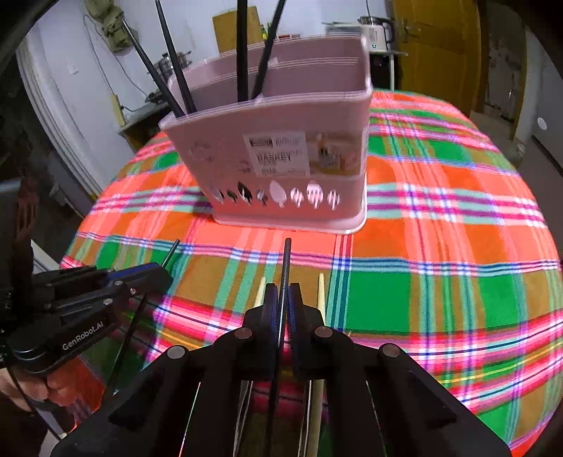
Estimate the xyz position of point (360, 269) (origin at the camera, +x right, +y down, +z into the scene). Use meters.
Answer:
(0.058, 0.024, 0.148)

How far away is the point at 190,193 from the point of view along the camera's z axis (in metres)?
0.244

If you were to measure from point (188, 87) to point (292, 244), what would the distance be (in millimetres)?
166

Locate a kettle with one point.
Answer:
[378,30]

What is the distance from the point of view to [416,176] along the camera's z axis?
18.5 centimetres

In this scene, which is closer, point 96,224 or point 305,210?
point 305,210

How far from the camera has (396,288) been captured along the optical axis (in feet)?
0.433

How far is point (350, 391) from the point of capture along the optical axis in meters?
0.049

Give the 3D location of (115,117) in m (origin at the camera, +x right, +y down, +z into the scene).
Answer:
(-1.055, -0.760, 0.933)

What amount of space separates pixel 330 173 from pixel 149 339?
0.640 feet

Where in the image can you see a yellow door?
(436, 46)

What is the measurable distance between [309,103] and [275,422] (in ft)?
0.597

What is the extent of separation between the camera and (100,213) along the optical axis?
0.953ft

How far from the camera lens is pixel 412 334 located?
11.0 cm

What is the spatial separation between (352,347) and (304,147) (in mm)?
106

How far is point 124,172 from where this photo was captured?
0.353 m

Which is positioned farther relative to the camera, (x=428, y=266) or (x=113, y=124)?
(x=113, y=124)

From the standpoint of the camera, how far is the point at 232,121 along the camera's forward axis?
4.44 inches

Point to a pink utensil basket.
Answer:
[281,116]

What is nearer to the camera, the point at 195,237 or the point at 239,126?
the point at 239,126
